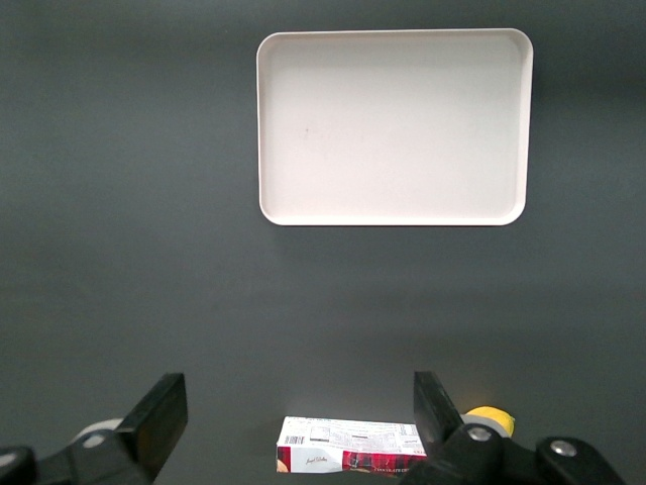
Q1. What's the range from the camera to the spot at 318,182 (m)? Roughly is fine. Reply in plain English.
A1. The spot at 318,182 lies at roughly 0.56 m from the camera.

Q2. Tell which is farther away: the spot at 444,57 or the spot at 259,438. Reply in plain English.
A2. Of the spot at 444,57 and the spot at 259,438, the camera is farther from the spot at 259,438.

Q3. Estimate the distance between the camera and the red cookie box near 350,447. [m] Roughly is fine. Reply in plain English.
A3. The camera is separated from the red cookie box near 350,447 by 0.54 m.

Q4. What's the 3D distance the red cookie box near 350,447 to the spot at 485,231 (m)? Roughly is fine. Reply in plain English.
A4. The Euclidean distance from the red cookie box near 350,447 to the spot at 485,231 measures 0.36 m.

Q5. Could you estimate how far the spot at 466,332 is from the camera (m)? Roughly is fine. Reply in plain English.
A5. Looking through the camera, the spot at 466,332 is about 0.58 m away.

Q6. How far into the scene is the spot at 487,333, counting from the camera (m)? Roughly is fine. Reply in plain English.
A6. The depth of the spot at 487,333 is 0.58 m.

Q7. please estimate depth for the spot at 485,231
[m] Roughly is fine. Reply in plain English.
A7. The distance between the lens and the spot at 485,231 is 0.56 m.

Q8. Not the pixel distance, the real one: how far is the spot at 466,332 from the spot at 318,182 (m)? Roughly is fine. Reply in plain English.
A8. The vector from the spot at 466,332 to the spot at 318,182 has a length of 0.31 m.

